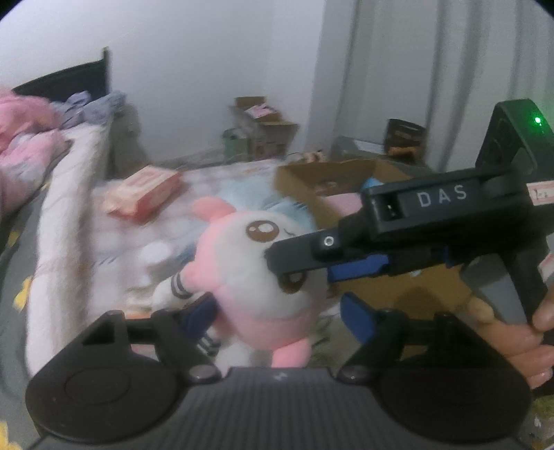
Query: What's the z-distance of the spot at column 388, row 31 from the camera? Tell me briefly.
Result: Depth: 1.19 metres.
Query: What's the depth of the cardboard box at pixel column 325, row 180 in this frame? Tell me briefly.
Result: Roughly 0.55 metres from the viewpoint.
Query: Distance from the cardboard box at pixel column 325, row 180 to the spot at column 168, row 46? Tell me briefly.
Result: Just about 1.76 metres.
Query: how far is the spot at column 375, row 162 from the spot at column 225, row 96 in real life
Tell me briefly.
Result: approx 1.73 metres
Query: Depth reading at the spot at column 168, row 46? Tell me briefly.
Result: I'd say 1.38 metres.
